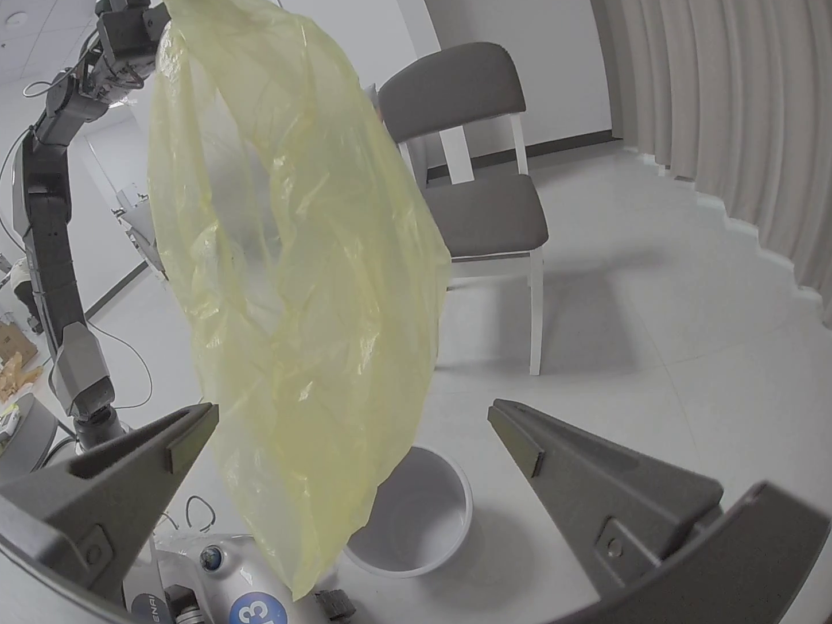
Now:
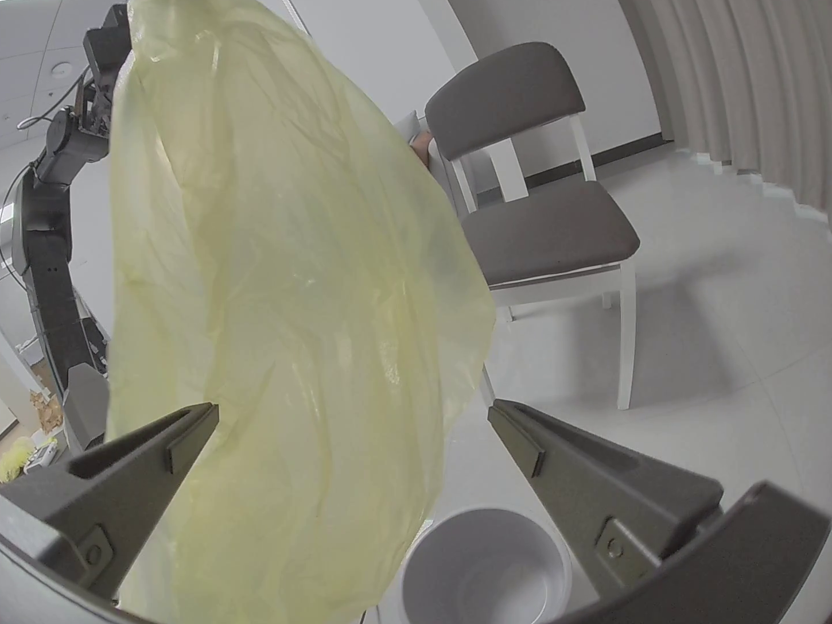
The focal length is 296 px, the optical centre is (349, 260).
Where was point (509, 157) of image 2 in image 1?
[458, 140]
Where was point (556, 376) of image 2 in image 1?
[480, 341]
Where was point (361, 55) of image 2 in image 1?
[326, 23]
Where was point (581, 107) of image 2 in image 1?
[522, 108]
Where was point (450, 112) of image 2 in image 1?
[402, 98]
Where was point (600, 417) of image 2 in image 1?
[515, 380]
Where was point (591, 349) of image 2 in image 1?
[512, 321]
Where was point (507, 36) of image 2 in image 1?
[473, 24]
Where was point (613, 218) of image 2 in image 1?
[530, 211]
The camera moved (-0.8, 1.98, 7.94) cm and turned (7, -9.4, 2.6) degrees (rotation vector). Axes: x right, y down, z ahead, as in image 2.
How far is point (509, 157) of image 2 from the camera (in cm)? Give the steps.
Match in image 1: (458, 140)
Lens distortion: too large to triangulate
Depth by eye ≈ 122.4 cm
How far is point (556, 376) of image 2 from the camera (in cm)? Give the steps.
Match in image 1: (480, 341)
Lens distortion: too large to triangulate
Depth by eye ≈ 65.7 cm
